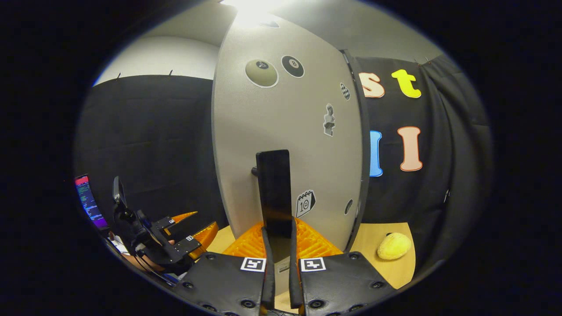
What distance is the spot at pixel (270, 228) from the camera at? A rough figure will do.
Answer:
0.12 m
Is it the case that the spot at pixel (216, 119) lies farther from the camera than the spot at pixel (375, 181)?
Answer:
no
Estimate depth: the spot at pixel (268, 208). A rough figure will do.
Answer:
0.12 m
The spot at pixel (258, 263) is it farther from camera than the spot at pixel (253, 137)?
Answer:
no
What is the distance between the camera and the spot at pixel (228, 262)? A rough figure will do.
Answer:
0.06 m
